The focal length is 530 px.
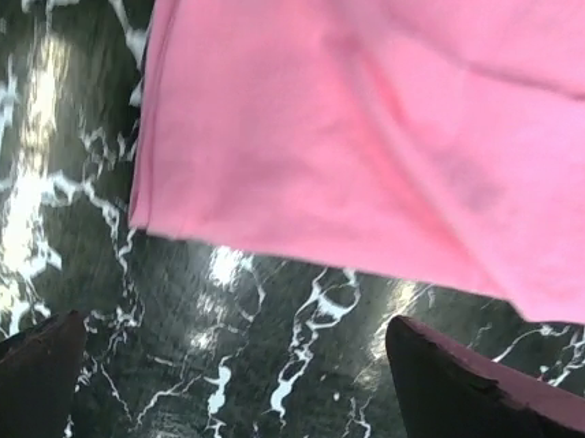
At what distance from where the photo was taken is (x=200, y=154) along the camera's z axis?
0.224m

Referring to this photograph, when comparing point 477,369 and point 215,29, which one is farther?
point 215,29

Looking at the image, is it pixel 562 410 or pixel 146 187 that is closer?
pixel 562 410

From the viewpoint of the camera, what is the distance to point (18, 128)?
0.208 meters

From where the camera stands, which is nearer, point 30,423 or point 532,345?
point 30,423

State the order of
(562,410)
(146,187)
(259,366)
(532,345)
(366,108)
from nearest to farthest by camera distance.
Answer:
(562,410)
(146,187)
(366,108)
(259,366)
(532,345)

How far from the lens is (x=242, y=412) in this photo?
27.2 cm

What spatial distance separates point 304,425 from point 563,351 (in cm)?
15.1

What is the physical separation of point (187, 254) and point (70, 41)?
100 millimetres

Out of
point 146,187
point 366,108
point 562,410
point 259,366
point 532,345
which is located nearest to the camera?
point 562,410

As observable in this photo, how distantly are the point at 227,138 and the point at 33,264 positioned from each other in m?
0.102

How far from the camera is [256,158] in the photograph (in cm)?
23.4

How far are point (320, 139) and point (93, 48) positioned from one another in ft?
0.329

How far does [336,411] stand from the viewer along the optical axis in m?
0.285

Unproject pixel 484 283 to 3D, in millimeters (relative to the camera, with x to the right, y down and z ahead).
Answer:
(97, 33, 277)

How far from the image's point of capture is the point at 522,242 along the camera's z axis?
274mm

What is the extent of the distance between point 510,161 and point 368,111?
0.244 ft

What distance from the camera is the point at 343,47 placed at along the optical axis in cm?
22.9

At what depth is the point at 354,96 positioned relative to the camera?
236 mm

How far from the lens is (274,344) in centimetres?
26.4

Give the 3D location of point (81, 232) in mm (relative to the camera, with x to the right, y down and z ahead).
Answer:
(-93, 6, 226)

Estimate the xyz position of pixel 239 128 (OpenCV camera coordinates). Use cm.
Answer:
(-2.3, -3.8, 22.9)

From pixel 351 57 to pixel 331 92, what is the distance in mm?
16
